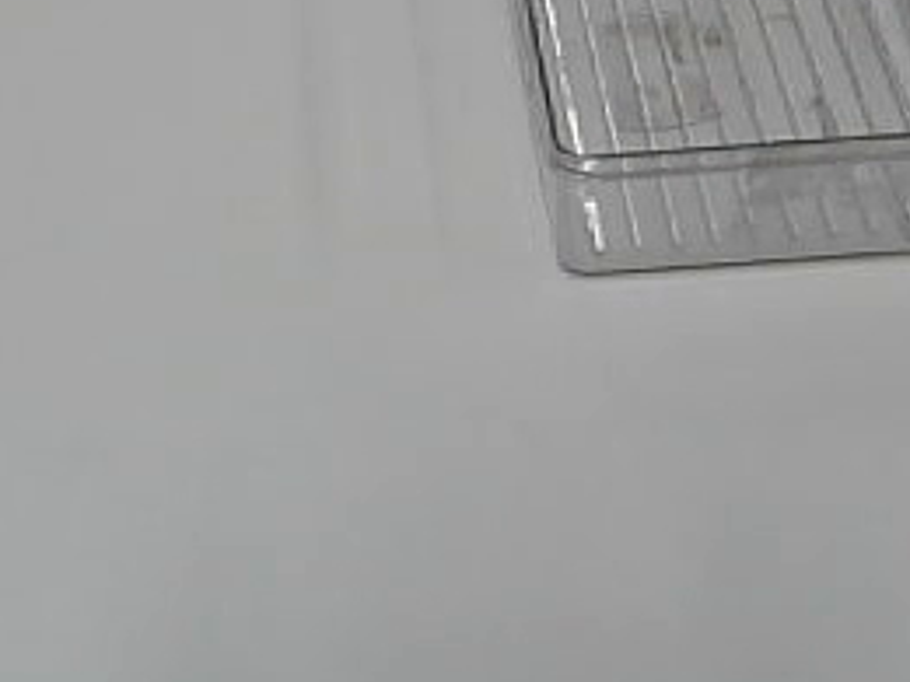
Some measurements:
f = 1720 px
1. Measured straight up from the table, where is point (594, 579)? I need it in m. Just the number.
0.000
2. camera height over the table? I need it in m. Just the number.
0.350
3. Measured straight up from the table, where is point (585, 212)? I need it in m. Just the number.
0.019
